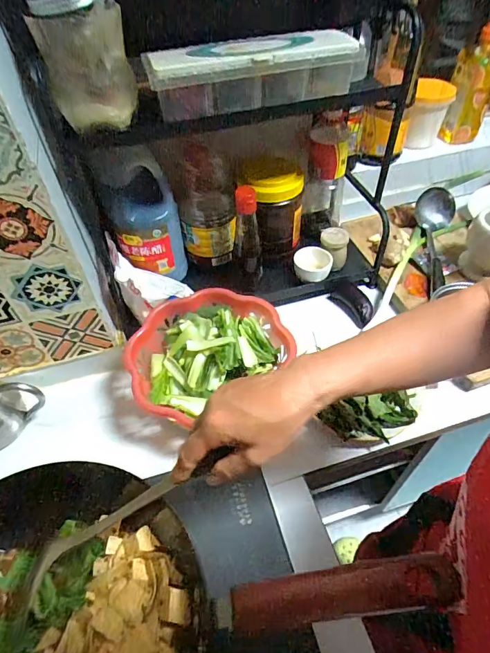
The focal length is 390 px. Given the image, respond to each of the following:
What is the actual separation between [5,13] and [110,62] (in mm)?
111

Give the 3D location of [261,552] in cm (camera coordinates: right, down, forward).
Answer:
(2.2, 28.7, 49.7)

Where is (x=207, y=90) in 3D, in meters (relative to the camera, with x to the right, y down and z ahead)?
(-0.048, -0.299, 0.498)

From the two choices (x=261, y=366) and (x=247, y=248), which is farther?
(x=247, y=248)

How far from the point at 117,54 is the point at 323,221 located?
1.812ft

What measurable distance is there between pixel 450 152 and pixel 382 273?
408 mm

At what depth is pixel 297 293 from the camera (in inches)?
30.17

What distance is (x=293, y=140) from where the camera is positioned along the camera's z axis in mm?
668

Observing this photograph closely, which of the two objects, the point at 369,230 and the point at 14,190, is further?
the point at 369,230

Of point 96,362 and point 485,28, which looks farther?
point 485,28

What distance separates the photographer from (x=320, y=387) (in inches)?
12.19

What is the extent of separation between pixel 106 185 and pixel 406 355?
520mm

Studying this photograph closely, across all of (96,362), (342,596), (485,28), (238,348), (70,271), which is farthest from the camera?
(485,28)

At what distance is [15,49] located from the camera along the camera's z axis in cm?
44.4

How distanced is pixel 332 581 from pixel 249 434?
0.447 feet

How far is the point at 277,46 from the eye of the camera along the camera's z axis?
0.502 meters

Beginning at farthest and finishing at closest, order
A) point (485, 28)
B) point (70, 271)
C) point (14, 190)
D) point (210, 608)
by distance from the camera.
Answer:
point (485, 28)
point (70, 271)
point (14, 190)
point (210, 608)

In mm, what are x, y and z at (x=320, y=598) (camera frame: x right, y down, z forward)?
(60, 214, 308)

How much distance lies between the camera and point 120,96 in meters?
0.480

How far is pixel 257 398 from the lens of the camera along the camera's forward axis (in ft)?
1.016

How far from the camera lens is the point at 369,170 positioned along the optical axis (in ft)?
2.898

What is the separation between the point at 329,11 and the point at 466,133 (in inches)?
24.35

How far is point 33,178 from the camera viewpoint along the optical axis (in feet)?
1.432
